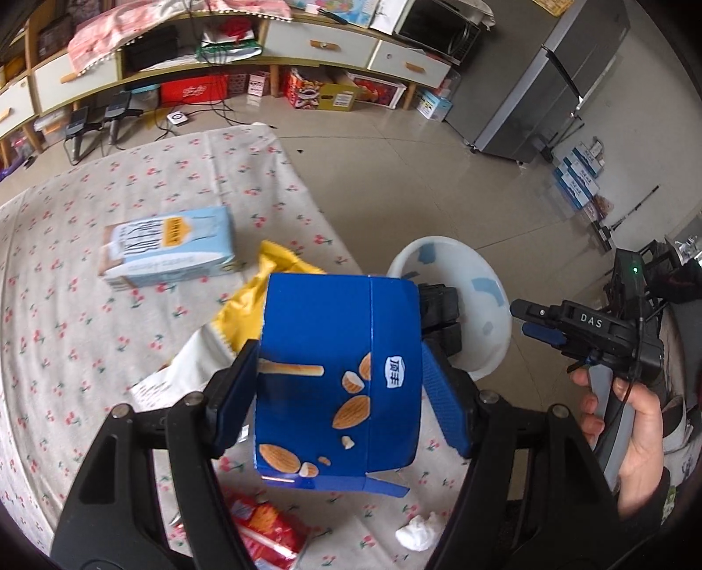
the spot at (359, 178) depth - 830 mm
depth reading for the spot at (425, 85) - 1111 mm
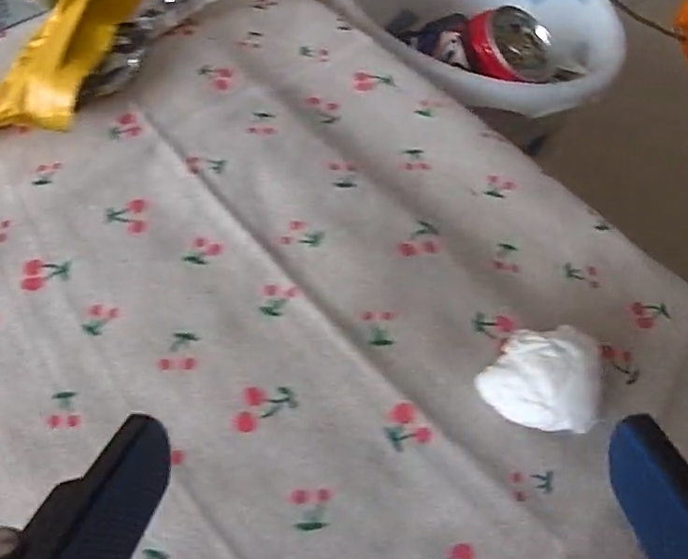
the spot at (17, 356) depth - 159 mm
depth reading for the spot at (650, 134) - 735 mm
